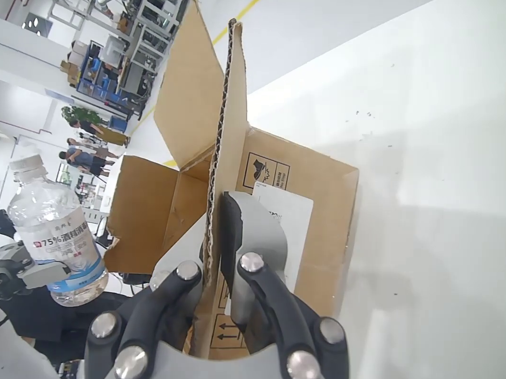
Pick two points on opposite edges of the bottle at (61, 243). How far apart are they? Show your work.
Real size ≈ 18.3 cm
Edges: (18, 160), (91, 299)
Size in pixels = √((91 − 18)² + (299 − 160)²) = 157 px
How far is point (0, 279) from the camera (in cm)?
24.6
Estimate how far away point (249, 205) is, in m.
0.110
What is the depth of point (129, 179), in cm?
37.5
